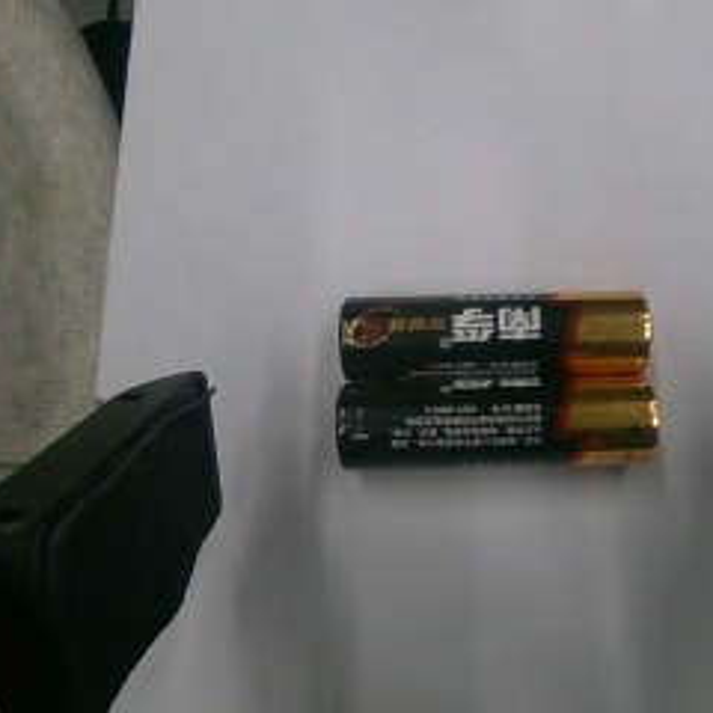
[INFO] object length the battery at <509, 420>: 1.9 inches
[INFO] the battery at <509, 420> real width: 0.5 inches
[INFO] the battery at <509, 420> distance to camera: 3.8 inches
